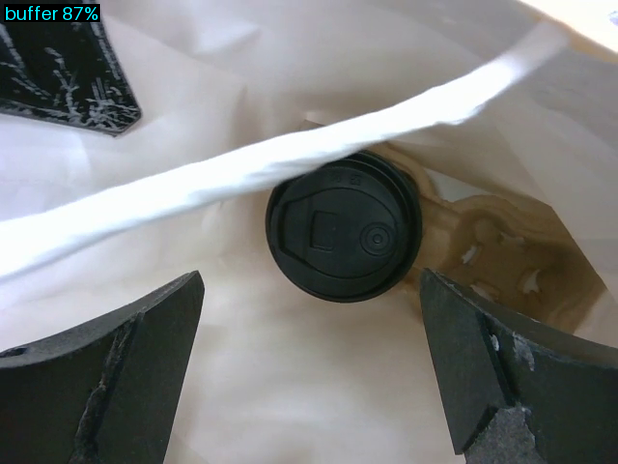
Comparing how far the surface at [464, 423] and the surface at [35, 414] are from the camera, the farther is the surface at [464, 423].
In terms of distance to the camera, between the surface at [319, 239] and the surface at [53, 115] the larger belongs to the surface at [319, 239].
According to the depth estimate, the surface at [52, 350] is 7.4 centimetres from the camera.
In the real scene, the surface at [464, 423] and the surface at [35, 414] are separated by 10.1 centimetres, point to point.
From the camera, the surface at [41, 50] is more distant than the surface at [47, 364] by 3.2 centimetres.
